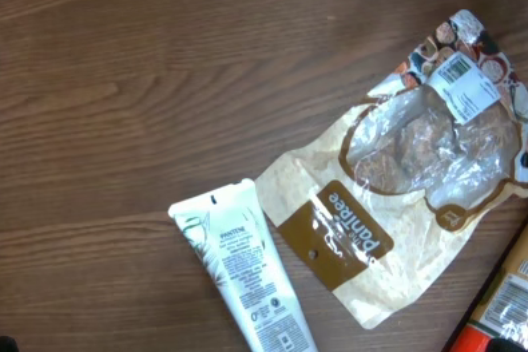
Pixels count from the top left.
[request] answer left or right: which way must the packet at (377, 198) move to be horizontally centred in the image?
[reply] Left.
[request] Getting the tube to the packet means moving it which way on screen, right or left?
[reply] Right.
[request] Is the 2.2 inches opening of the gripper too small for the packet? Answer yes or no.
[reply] Yes.
